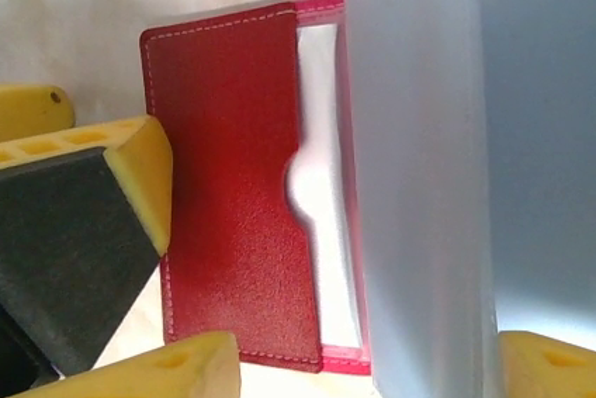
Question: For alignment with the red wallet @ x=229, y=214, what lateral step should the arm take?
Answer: 4.0 cm to the left

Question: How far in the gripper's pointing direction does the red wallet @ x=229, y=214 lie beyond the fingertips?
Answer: 7.3 cm

